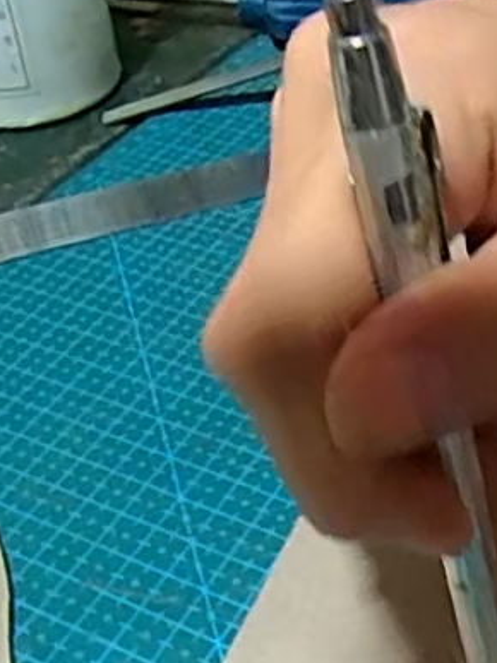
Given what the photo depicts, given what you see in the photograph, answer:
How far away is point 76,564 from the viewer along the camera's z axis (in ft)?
0.753

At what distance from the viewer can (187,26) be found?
46.0 centimetres

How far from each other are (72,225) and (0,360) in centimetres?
6.7

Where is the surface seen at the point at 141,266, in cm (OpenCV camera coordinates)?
(-3.2, -2.0, 31.7)

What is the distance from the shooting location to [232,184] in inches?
13.90

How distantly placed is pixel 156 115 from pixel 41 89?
0.044 meters

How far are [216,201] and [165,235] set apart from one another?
0.085ft

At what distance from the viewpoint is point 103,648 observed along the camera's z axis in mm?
211

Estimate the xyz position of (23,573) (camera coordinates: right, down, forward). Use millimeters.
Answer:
(-50, 54, 229)

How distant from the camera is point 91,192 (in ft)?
1.153

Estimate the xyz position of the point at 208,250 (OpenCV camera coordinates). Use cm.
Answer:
(-1.2, -2.5, 32.1)

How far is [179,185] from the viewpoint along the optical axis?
0.355m

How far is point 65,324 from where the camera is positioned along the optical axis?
11.71 inches

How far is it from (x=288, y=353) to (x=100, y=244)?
215mm

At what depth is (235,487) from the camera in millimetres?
242

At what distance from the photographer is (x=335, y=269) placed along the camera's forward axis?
0.402 feet
